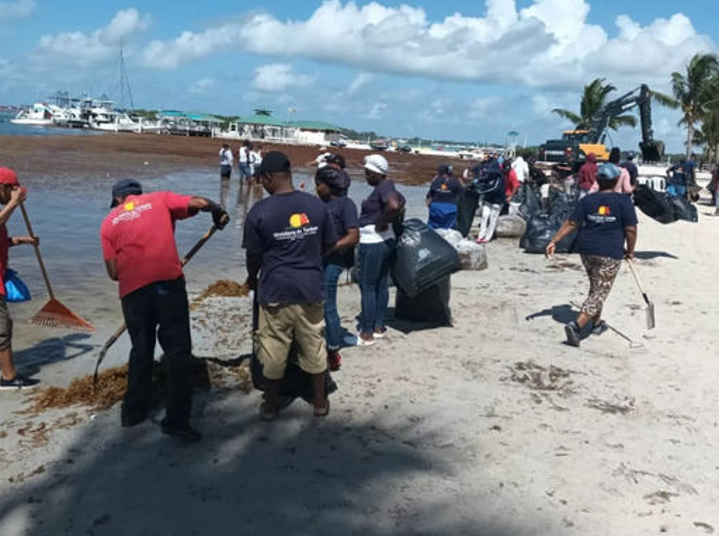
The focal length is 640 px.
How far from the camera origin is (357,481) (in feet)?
11.5

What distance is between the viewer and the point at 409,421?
427cm

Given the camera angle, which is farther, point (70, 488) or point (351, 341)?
point (351, 341)

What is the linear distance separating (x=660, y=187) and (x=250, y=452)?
2220 cm

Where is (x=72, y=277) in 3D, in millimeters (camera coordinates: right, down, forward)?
(-3661, 115, 8163)

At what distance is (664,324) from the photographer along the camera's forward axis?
6.84m

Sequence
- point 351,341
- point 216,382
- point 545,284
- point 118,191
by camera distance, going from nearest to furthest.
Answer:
point 118,191 → point 216,382 → point 351,341 → point 545,284

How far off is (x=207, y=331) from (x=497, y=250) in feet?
20.7

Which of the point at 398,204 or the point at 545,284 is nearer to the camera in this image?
the point at 398,204

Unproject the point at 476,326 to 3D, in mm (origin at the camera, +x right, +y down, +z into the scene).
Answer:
(1179, 584, 6515)

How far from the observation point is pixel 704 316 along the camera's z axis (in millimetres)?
7212

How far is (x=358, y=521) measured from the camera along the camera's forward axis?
3146 millimetres

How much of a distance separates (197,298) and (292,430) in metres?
3.76

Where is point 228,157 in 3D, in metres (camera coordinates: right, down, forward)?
(-4.61, -3.87, 22.44)

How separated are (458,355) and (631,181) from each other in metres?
7.16

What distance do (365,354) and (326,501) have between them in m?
2.24

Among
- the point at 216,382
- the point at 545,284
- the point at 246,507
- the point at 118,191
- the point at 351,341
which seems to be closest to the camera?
the point at 246,507

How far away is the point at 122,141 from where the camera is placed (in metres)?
47.9

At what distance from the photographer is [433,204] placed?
895 centimetres

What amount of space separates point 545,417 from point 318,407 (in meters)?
1.54

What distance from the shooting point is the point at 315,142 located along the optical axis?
3021 inches

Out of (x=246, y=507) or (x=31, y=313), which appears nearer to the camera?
(x=246, y=507)

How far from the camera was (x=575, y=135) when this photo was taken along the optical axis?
30.4 meters
